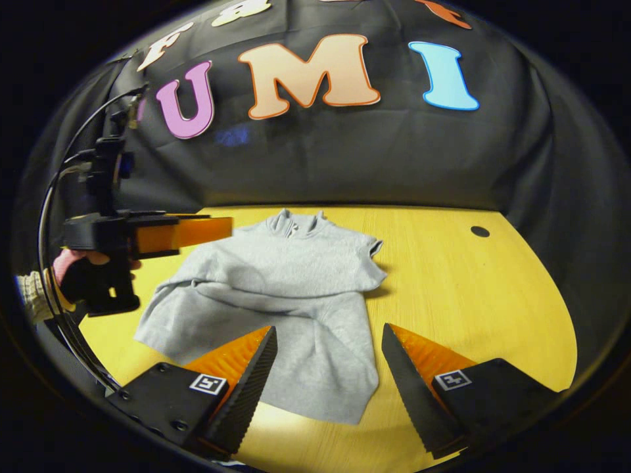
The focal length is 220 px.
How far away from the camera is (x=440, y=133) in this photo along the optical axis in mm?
431

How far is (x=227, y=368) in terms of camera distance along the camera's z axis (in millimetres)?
81

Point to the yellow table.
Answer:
[466,309]

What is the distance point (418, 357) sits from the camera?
86mm

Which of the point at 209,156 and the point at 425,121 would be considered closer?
the point at 425,121

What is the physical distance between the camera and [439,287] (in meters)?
0.297

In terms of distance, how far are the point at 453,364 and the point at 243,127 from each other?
688 mm

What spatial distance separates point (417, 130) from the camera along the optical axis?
445mm

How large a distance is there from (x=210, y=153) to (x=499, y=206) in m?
0.970

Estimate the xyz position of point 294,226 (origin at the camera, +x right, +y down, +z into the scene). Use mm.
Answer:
(-52, -28, 515)

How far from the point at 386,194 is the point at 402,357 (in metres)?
0.535

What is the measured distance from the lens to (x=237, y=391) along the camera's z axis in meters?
0.063

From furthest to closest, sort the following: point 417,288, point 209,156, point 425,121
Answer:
point 209,156 > point 425,121 > point 417,288

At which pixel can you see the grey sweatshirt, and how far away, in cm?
(295, 295), 30.9 cm

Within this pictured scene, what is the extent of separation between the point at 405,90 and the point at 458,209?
418mm

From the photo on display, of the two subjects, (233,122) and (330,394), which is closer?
(330,394)

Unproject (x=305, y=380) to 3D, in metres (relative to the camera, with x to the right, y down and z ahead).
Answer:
(-0.016, 0.195, 0.198)

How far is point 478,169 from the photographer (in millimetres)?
448

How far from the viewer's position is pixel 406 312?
27.0 cm
